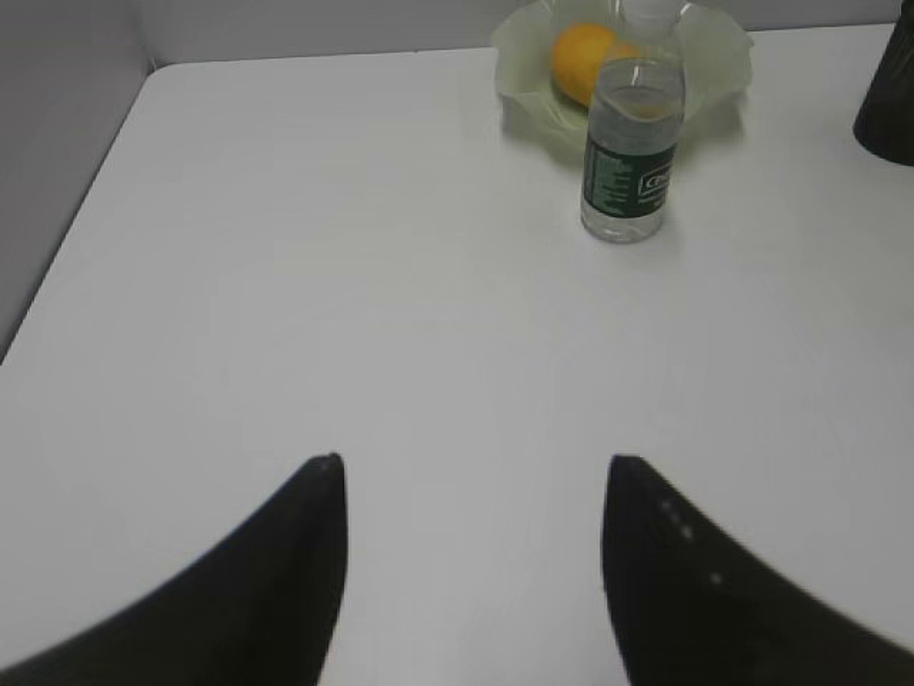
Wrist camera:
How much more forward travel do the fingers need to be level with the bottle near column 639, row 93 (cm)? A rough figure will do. 34 centimetres
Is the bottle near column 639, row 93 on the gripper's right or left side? Right
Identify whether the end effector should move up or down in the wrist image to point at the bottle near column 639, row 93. Up
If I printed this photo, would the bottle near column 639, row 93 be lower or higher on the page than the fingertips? Higher
